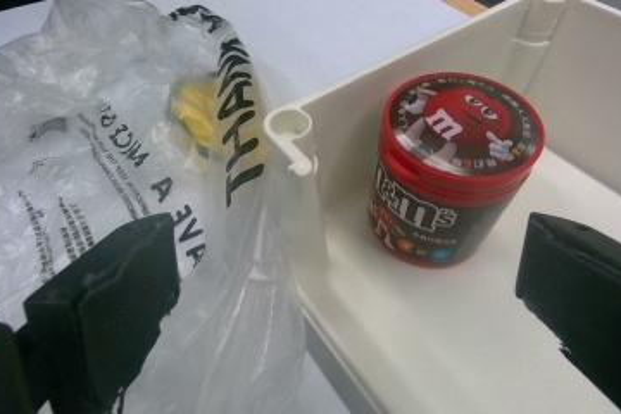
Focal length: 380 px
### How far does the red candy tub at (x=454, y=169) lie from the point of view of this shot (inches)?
around 5.4 in

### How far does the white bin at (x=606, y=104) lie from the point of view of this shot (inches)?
around 8.2 in

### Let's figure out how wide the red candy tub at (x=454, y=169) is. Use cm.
around 5.6 cm

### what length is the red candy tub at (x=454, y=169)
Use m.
around 0.091 m

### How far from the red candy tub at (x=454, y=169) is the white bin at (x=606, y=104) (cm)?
around 13.9 cm

